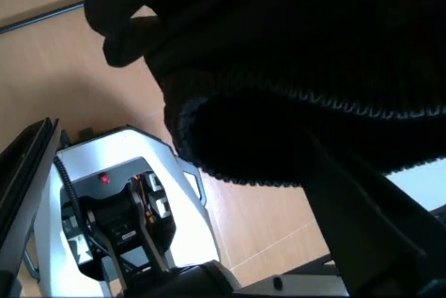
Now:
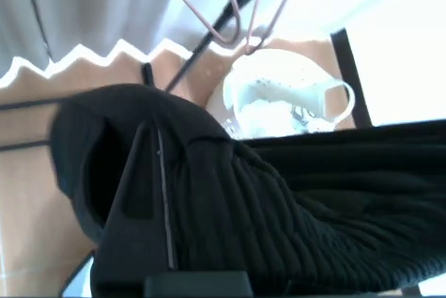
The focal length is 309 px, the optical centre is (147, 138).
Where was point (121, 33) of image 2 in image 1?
out of view
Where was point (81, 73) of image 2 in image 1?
out of view
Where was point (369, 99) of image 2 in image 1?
out of view
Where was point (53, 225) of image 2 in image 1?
[2, 134]
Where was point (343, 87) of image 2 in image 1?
out of view
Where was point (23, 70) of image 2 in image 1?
out of view
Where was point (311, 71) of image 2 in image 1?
out of view
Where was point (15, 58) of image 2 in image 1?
out of view
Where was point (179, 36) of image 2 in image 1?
out of view
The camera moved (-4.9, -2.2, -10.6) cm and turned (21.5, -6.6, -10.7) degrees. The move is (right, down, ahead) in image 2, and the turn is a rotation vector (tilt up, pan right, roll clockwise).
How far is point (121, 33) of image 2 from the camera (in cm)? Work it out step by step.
Match in image 1: out of view, so can't triangulate
Depth ≈ 121.5 cm
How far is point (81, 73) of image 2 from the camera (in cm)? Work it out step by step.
Match in image 1: out of view, so can't triangulate
Depth ≈ 131.7 cm
